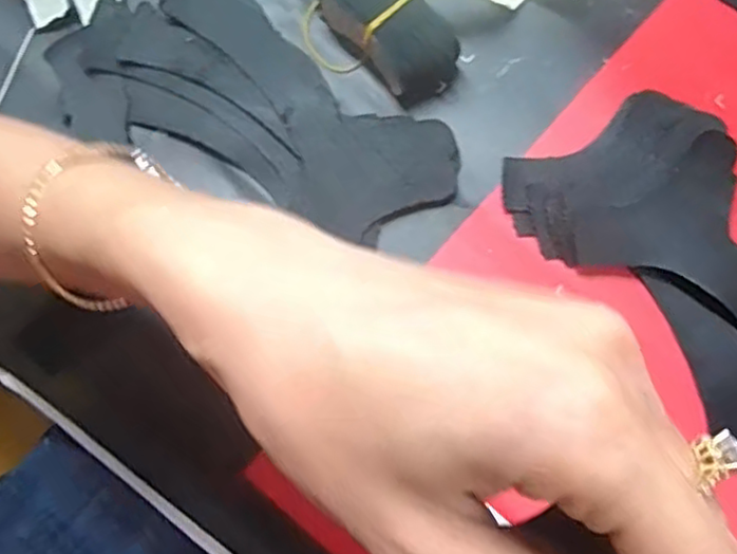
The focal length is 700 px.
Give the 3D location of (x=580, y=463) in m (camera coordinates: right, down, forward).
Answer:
(0.036, 0.032, 0.118)

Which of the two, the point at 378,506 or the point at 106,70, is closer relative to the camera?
the point at 378,506

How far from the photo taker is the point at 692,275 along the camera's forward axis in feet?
1.110

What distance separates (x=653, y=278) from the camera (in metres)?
0.347

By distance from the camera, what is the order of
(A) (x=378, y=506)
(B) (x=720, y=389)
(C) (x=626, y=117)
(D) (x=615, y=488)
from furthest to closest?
(C) (x=626, y=117)
(B) (x=720, y=389)
(A) (x=378, y=506)
(D) (x=615, y=488)

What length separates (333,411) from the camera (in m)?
0.142

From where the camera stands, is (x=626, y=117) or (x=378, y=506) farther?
(x=626, y=117)

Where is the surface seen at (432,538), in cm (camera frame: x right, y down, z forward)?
(1.3, 5.3, 14.4)

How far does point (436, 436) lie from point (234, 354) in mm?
50

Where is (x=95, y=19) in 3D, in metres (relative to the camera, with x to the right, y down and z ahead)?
(-0.148, -0.141, 0.395)

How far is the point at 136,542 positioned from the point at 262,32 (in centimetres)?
32.4

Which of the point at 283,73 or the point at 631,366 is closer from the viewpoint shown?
the point at 631,366

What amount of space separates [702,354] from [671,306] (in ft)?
0.092

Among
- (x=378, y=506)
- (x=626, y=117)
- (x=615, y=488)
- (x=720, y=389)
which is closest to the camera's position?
(x=615, y=488)

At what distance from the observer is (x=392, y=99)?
380 mm

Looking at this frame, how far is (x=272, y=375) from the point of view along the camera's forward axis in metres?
0.149

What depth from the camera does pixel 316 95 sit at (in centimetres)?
37.5

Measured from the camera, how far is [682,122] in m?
0.347

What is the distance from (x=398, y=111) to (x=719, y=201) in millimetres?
174

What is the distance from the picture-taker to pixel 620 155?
1.173ft

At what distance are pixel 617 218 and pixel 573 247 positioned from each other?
1.04 inches

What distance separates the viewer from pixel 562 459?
0.389ft
